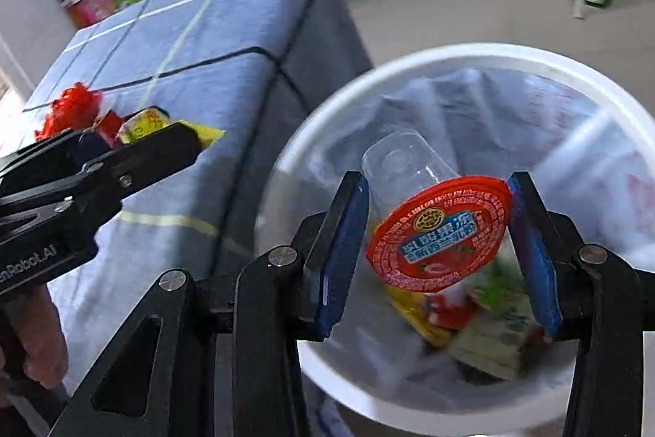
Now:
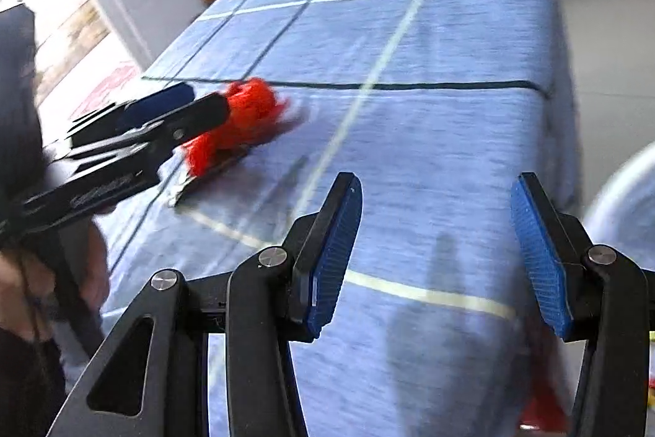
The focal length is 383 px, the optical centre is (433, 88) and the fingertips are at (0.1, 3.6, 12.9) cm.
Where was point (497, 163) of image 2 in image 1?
[218, 114]
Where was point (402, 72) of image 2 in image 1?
[180, 60]
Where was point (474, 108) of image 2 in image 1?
[215, 76]
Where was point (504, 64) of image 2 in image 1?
[245, 37]
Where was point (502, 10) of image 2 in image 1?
out of view
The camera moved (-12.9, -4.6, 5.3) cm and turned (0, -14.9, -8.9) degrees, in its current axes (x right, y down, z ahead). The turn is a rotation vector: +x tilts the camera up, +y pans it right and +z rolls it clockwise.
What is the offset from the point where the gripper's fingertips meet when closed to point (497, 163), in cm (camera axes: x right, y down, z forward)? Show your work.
Same point in image 1: (218, 114)
Lens distortion: too large to triangulate
Depth ~ 22.8 cm
Right of the camera ~ 3.9 cm
Down from the camera ~ 4.6 cm
Offset = (right, down, depth) - fingertips = (3.9, 4.6, 22.8) - (0.1, 3.6, 12.9) = (3.8, 1.0, 9.9) cm
Between the fingers? no
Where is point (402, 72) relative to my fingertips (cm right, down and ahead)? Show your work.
Same point in image 1: (180, 60)
Lens distortion: too large to triangulate
Depth ~ 32.0 cm
Right of the camera = (x - centre x) * depth / focal length = (402 - 433) * 32.0 / 383 = -2.6 cm
Down from the camera = (y - centre y) * depth / focal length = (72 - 88) * 32.0 / 383 = -1.3 cm
Offset = (right, down, depth) - fingertips = (-2.6, -1.3, 32.0) - (0.1, 3.6, 12.9) = (-2.7, -4.9, 19.1) cm
Between the fingers? no
